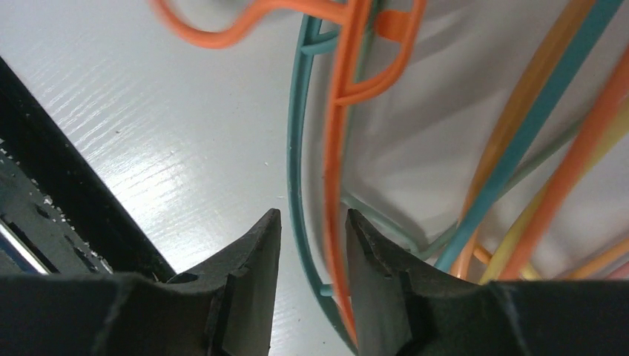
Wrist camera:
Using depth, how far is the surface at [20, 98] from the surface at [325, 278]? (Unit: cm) Roughly 20.3 cm.
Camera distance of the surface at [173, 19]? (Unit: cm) Roughly 14.6 cm.
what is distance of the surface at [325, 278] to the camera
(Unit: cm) Roughly 19.0 cm.
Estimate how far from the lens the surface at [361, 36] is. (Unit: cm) Roughly 11.8 cm.
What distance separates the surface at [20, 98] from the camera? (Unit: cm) Roughly 18.0 cm.
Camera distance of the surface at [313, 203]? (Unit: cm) Roughly 17.4 cm.
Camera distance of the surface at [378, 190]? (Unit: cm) Roughly 16.7 cm.
